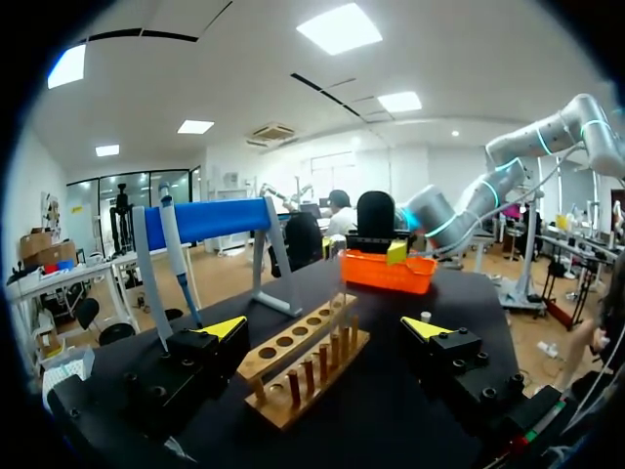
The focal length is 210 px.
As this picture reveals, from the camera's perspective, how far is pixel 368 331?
0.385m

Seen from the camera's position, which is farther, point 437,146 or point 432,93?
point 437,146

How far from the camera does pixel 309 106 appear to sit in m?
2.802

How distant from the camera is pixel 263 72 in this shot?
1.724m

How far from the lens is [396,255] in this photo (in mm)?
254

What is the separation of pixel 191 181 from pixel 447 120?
6.340 m

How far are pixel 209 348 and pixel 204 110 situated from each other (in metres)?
3.572

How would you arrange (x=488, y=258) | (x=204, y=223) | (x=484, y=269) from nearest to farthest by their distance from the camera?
1. (x=204, y=223)
2. (x=484, y=269)
3. (x=488, y=258)

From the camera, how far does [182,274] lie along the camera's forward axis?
0.248 m

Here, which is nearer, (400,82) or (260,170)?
(400,82)

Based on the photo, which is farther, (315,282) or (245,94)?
(245,94)

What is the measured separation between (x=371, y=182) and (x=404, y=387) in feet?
18.500

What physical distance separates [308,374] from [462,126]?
14.703 feet

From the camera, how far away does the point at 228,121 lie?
2942 millimetres

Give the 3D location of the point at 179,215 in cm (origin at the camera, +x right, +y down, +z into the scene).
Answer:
(-23.4, -4.8, 27.8)

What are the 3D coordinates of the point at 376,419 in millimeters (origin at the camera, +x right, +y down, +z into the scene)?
(67, 218, 184)

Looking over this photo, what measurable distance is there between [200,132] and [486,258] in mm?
5980

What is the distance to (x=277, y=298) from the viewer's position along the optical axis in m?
0.543

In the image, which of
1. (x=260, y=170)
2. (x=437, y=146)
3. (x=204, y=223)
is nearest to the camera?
(x=204, y=223)

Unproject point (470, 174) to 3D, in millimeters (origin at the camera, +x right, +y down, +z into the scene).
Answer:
(3568, -1706, 3887)

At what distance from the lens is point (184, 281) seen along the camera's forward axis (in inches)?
9.93

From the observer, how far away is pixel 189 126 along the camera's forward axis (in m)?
2.647

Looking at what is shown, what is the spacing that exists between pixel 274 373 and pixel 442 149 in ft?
18.180
